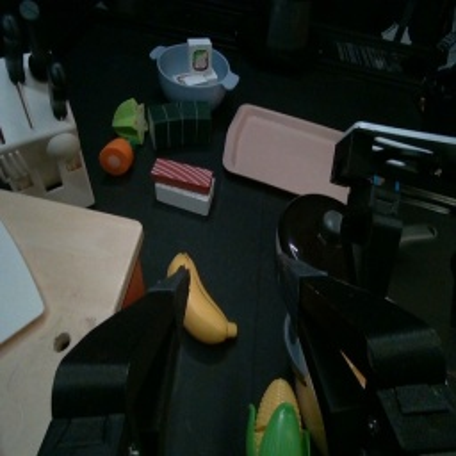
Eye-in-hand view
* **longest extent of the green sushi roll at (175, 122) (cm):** 9
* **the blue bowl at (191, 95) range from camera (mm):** 456
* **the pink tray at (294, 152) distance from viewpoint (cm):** 47
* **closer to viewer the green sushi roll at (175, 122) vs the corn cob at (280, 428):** corn cob
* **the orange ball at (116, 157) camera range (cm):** 38
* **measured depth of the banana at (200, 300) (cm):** 27
